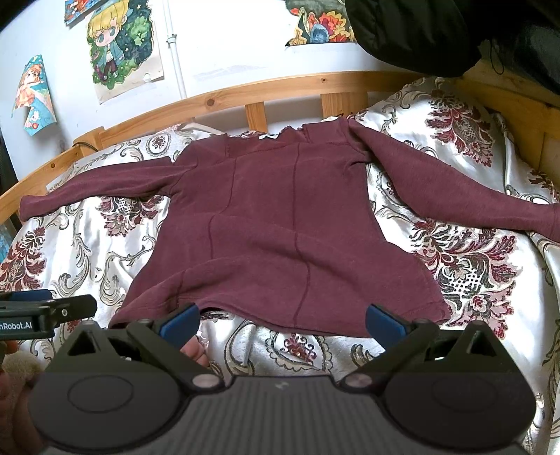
The point at (239, 26) has a depth from the camera of 0.500m.
The camera sees the point at (272, 219) at a depth of 0.384m.
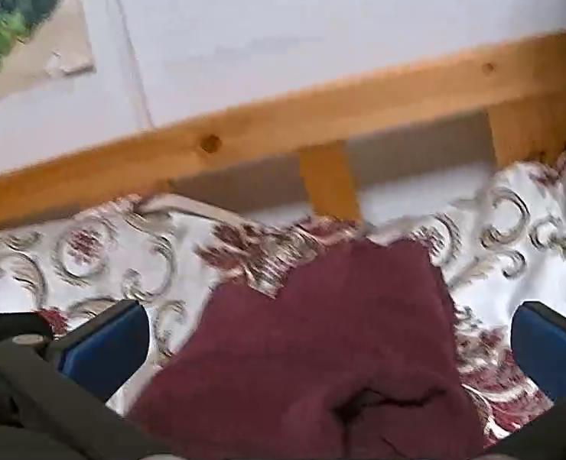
The point at (489, 231) has a depth from the camera of 0.456m.
The camera sees the point at (330, 152) at a depth of 0.553m.
